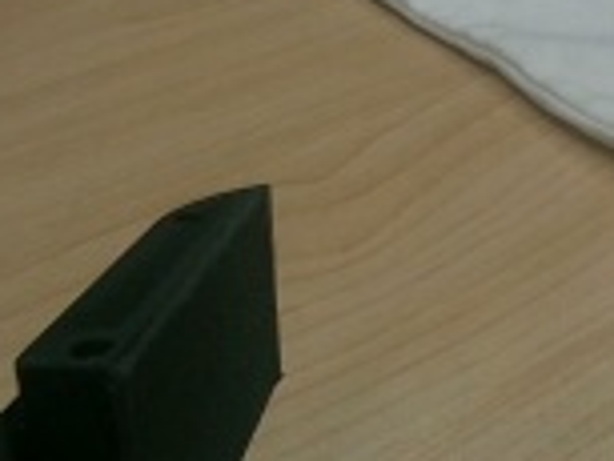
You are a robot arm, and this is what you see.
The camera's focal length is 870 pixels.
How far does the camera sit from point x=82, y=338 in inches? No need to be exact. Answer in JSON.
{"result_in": 3}
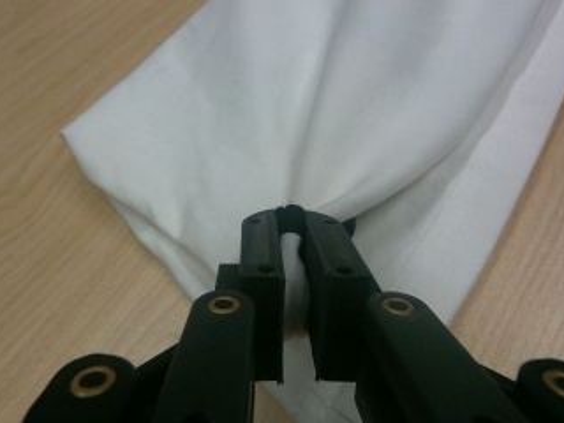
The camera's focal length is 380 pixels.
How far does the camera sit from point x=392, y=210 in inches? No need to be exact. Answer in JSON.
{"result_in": 5}
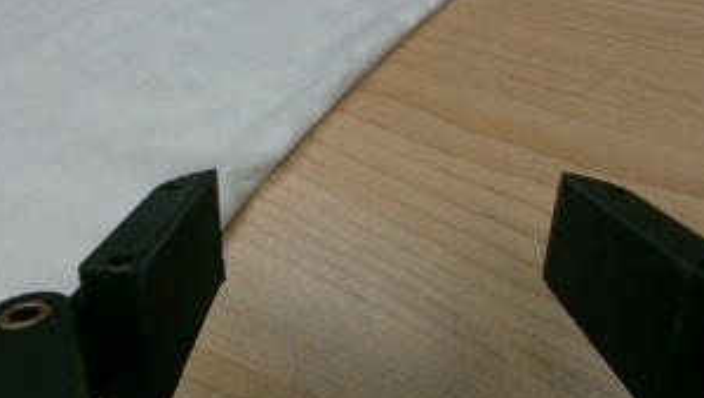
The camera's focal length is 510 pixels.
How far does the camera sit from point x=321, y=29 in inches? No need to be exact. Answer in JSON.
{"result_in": 8}
